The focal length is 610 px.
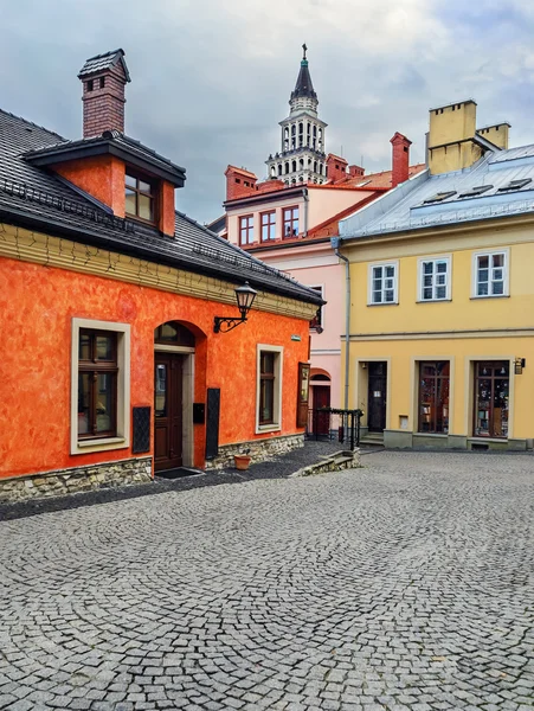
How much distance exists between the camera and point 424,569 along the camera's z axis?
629 centimetres

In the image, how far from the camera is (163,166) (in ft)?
41.4

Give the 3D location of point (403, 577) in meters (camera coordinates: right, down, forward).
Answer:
(1.35, 2.19, 5.99)

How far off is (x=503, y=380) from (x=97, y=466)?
1556cm

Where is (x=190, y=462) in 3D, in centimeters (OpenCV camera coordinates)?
(-162, 226, 1277)

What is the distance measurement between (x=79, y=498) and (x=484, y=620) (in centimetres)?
632

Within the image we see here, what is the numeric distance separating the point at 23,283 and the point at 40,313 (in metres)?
0.50

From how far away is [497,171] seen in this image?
24.2 metres

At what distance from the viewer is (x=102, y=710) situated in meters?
3.48

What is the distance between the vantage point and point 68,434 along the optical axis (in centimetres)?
945

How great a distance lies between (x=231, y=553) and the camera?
6617 mm

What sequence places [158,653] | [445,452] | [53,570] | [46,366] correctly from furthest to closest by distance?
1. [445,452]
2. [46,366]
3. [53,570]
4. [158,653]

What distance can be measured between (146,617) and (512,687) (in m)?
2.66

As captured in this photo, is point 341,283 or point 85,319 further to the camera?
point 341,283

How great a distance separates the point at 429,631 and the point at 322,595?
3.57 ft

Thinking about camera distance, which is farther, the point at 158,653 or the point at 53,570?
the point at 53,570

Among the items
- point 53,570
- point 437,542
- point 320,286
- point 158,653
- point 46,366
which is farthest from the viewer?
point 320,286

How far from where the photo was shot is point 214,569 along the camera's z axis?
605 centimetres

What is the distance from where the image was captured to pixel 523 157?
79.3 ft

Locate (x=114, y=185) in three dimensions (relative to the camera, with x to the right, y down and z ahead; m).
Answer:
(-2.91, -3.24, 11.55)

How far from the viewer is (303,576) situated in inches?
234

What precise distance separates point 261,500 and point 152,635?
5.39m

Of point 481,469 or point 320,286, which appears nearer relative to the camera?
point 481,469
